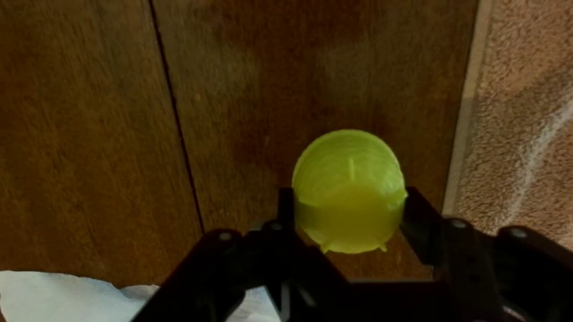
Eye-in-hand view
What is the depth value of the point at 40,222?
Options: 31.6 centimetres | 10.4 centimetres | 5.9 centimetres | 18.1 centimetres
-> 18.1 centimetres
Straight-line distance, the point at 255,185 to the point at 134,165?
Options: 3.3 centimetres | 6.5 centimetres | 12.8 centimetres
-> 6.5 centimetres
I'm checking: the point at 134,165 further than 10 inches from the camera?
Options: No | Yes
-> No
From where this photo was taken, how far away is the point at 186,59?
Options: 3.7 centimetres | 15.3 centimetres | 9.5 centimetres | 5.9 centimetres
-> 15.3 centimetres
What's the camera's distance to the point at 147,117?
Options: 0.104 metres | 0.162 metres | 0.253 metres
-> 0.162 metres
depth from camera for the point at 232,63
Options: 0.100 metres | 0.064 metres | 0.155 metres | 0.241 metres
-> 0.155 metres
